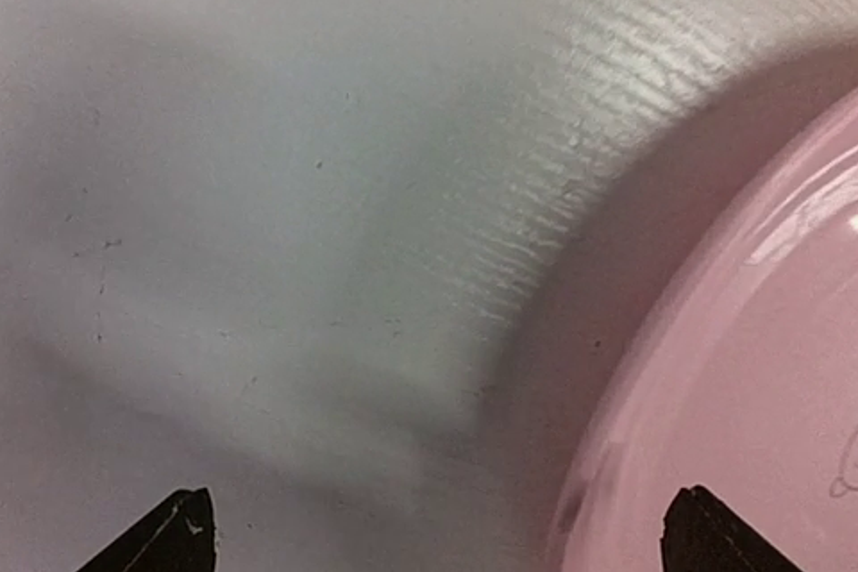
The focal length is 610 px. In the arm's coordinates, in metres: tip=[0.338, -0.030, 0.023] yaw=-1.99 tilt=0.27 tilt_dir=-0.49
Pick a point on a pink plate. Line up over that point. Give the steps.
Pink plate: pixel (824, 372)
Where the gripper would land: (437, 461)
Gap right in the picture: about 0.088 m
Gap up in the picture: about 0.014 m
Picture right, in the arm's axes = (cos(yaw), sin(yaw)) = (cos(-1.99), sin(-1.99)) = (-0.407, -0.913)
Picture up, in the arm's axes = (-sin(yaw), cos(yaw)) = (0.913, -0.407)
Move = gap right * picture right + gap up * picture up = 0.088 * (-0.407, -0.913) + 0.014 * (0.913, -0.407) = (-0.023, -0.086) m
Target = tip + move = (0.338, -0.030) + (-0.023, -0.086) = (0.315, -0.116) m
Distance to move = sqrt((-0.023)^2 + (-0.086)^2) = 0.089 m
Already lined up (within 0.02 m)? 0.089 >= 0.02, so no
